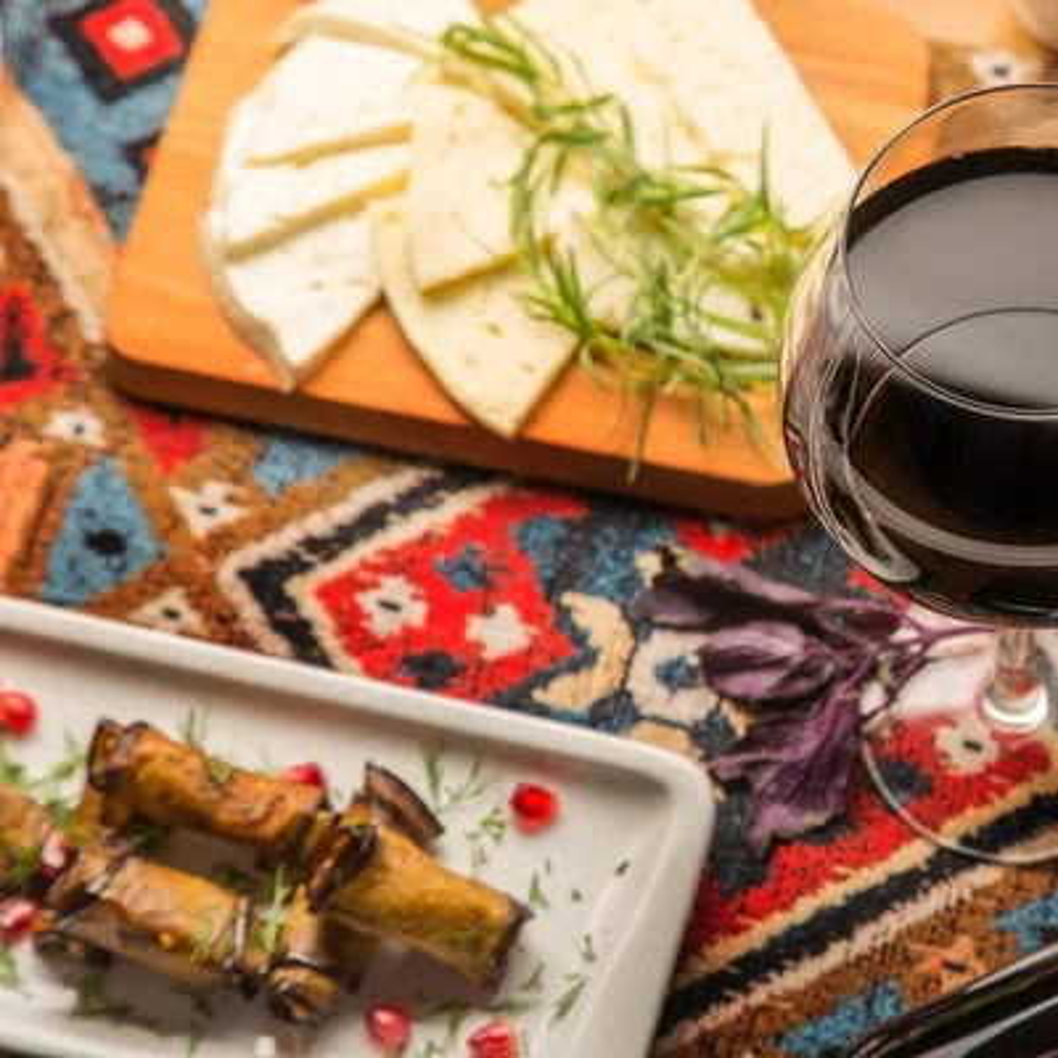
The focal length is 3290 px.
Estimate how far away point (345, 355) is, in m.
0.886
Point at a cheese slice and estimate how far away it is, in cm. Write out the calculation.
Location: (292, 284)
Endpoints: (234, 112), (326, 355)
Apparent size = sqrt((326 - 234)^2 + (355 - 112)^2) = 260 px
True size: about 7.0 cm
Depth = focal length * true size / apparent size = 3290 * 7.0 / 260 = 88.6 cm
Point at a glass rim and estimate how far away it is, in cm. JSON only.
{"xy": [1043, 411], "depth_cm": 65.0}
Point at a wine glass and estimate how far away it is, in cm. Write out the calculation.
Location: (1027, 440)
Endpoints: (1017, 858), (1038, 85)
Apparent size = sqrt((1038 - 1017)^2 + (858 - 85)^2) = 773 px
True size: about 16.3 cm
Depth = focal length * true size / apparent size = 3290 * 16.3 / 773 = 69.4 cm
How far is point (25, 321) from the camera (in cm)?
91.2
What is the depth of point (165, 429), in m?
0.898
